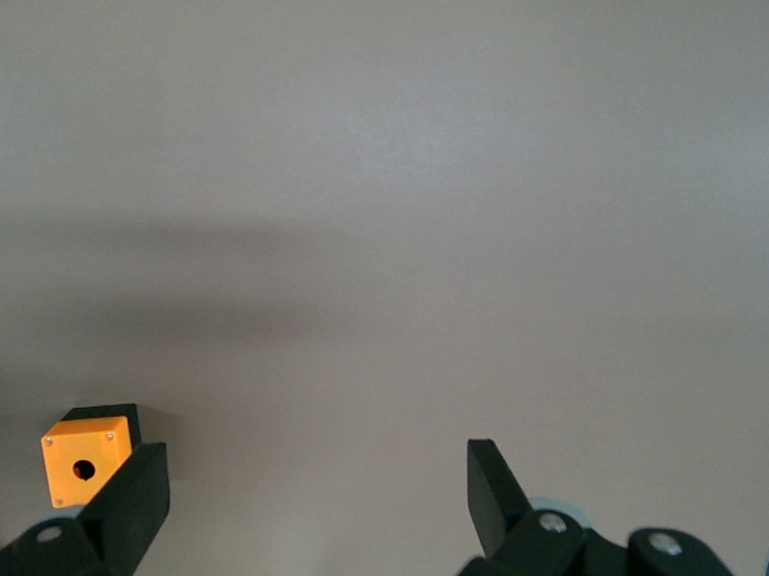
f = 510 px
1. Sideways adjustment for the orange box located at x=83, y=450, in inches? Reply in plain English.
With respect to the gripper tips, the lateral displacement of the orange box located at x=83, y=450 is 9.9 inches to the left.
2. Range to the orange box located at x=83, y=450, in inches? Reply in plain English.
Along the camera's viewing axis, the orange box located at x=83, y=450 is 19.7 inches out.
